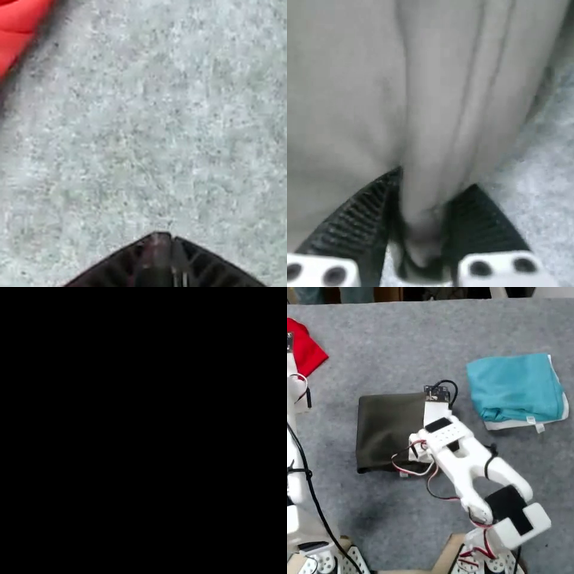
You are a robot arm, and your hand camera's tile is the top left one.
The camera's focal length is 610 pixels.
- i need the depth for the surface at (164, 267)
In cm, please.
- 11.9 cm
- Estimate the distance between the camera and the surface at (40, 210). In cm, please.
- 19.4 cm
- Find the depth of the surface at (7, 241). In cm, please.
- 19.6 cm
- How far do you reckon the surface at (160, 92) is from the surface at (40, 210)? In cm, please.
- 5.3 cm
- Not the pixel distance, the real one: how far is the surface at (164, 267) from the surface at (7, 241)? In cm, please.
- 9.1 cm
- From the surface at (214, 41), how far is the surface at (144, 130)? In cm, please.
- 3.4 cm
